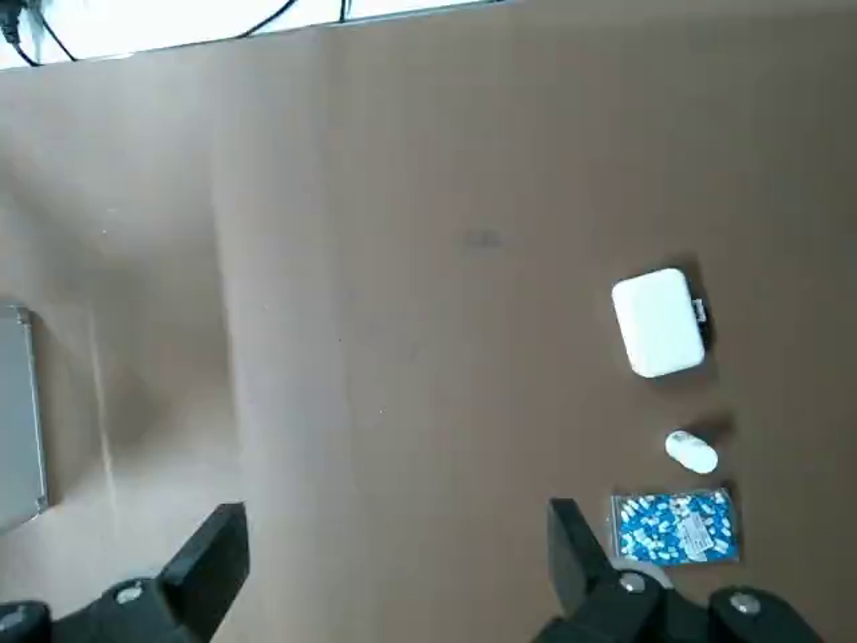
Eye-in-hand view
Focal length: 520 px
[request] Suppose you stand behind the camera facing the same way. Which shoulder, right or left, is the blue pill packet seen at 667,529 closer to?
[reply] right
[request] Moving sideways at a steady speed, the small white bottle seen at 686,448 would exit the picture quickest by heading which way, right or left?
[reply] right
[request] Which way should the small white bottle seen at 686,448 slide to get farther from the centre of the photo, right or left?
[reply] right
